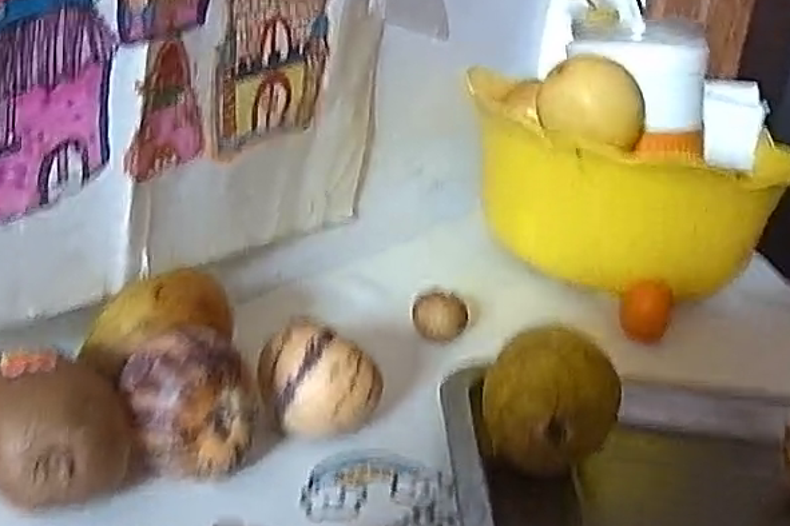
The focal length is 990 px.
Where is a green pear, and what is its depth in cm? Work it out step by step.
Pixel: (547, 398)
Edges: (522, 473), (575, 330)
Size in pixels = √((575 − 522)² + (473 − 330)²) = 153 px
Real size ≈ 6.0 cm
Depth = focal length × real size / size in pixels = 990 × 6.0 / 153 = 38.8 cm
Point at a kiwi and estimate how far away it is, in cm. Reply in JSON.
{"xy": [46, 431], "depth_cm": 28.1}
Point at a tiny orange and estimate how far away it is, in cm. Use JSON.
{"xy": [647, 309], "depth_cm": 52.3}
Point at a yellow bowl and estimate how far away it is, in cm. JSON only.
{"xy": [631, 215], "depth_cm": 51.7}
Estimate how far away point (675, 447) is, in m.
0.432
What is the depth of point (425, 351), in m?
0.470
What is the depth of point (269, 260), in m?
0.490
